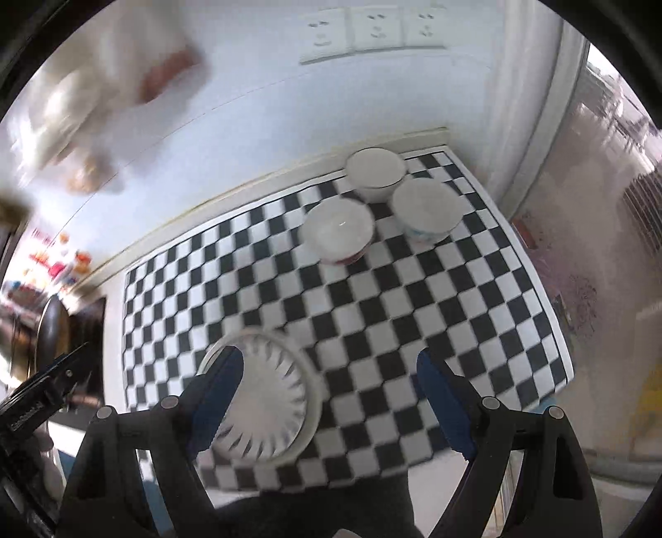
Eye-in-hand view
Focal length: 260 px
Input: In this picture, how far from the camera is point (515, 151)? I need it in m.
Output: 0.331 meters
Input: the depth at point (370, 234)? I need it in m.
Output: 0.354 meters
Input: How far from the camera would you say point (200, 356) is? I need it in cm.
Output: 36.1 centimeters
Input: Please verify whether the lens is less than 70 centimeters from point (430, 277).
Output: Yep
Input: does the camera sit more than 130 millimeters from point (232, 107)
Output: Yep
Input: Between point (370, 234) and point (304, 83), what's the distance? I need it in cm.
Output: 24.5 centimeters
